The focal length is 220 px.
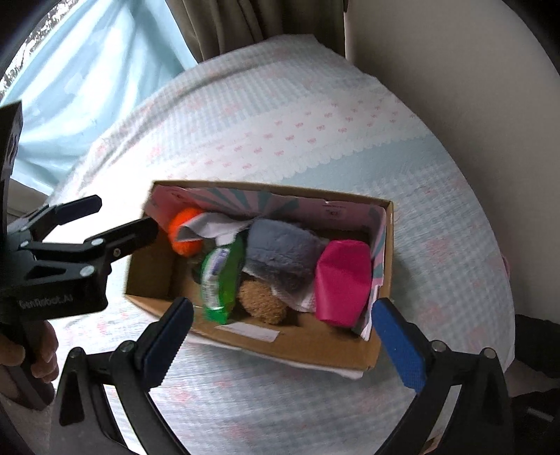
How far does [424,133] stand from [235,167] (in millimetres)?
381

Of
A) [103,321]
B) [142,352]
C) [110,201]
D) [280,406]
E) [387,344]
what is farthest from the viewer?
[110,201]

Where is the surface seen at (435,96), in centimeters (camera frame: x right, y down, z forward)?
(40.2, -35.9, 34.7)

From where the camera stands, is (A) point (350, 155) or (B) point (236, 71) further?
(B) point (236, 71)

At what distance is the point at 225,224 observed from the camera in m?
0.291

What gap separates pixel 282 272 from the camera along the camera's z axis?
9.34 inches

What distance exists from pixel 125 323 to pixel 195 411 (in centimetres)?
21.0

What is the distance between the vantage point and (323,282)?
0.720 feet

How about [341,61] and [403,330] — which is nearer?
[403,330]

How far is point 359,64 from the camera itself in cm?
54.0

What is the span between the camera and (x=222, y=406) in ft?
0.796

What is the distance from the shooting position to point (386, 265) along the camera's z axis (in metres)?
0.182

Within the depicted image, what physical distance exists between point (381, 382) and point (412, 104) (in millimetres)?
672

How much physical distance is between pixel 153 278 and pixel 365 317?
0.290 metres

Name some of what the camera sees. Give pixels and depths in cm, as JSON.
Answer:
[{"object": "magenta pouch", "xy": [343, 280], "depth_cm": 21.5}]

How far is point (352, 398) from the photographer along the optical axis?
8.61 inches

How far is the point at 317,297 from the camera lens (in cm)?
22.1

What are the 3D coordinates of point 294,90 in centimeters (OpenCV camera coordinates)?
(3.6, -32.3, 39.8)
